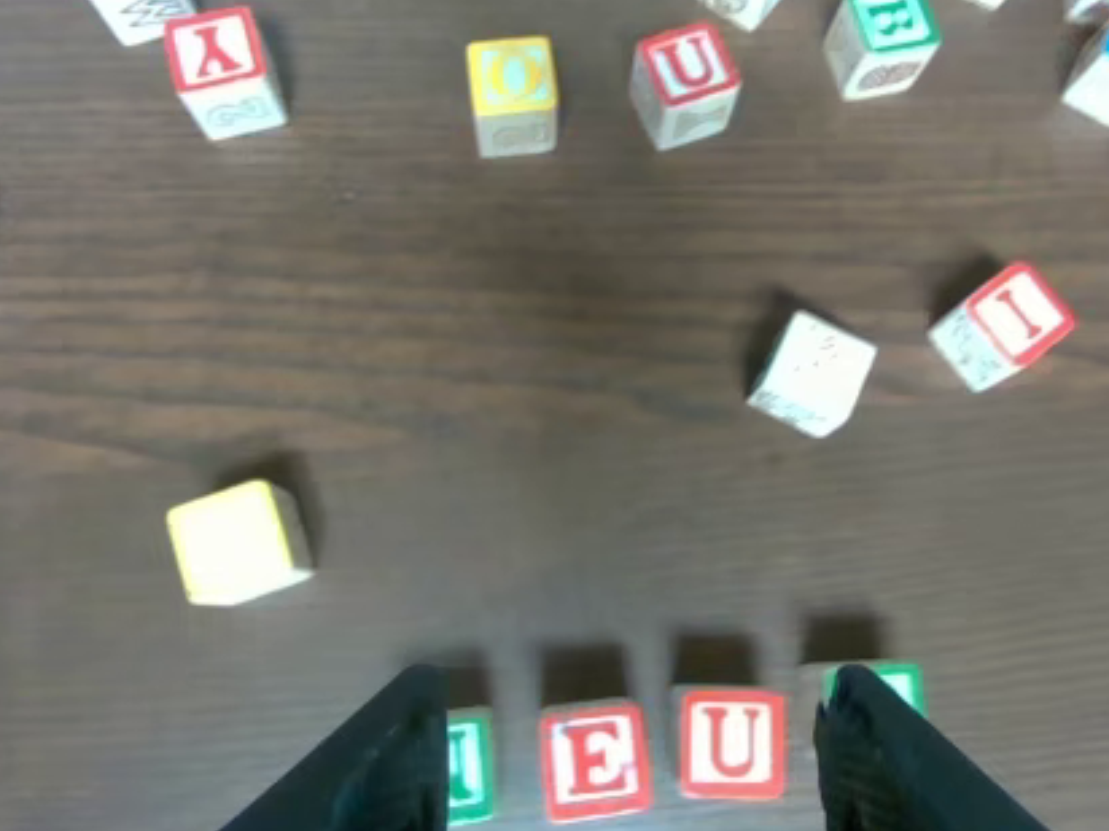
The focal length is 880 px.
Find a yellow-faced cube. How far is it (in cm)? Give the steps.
Pixel: (235, 531)
Opposite edges: (221, 491), (256, 595)
Span in the image = sqrt((256 - 221)^2 + (595 - 491)^2) = 110 px
Actual span ≈ 3.4 cm
Distance = focal length * actual span / span in the image = 880 * 3.4 / 110 = 27.2 cm
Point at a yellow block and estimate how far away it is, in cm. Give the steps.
Pixel: (510, 68)
Opposite edges: (469, 80), (552, 72)
Span in the image = sqrt((552 - 469)^2 + (80 - 72)^2) = 83 px
Actual span ≈ 2.9 cm
Distance = focal length * actual span / span in the image = 880 * 2.9 / 83 = 30.7 cm
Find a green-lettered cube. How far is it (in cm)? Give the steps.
Pixel: (881, 38)
Opposite edges: (826, 57), (936, 20)
Span in the image = sqrt((936 - 826)^2 + (57 - 20)^2) = 116 px
Actual span ≈ 4.2 cm
Distance = focal length * actual span / span in the image = 880 * 4.2 / 116 = 31.9 cm
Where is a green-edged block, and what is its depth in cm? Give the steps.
Pixel: (469, 724)
Opposite edges: (471, 711), (471, 821)
Span in the image = 821 - 711 = 110 px
Actual span ≈ 3.0 cm
Distance = focal length * actual span / span in the image = 880 * 3.0 / 110 = 24.0 cm
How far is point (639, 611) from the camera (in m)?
0.298
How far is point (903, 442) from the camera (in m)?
0.320
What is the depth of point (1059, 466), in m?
0.323
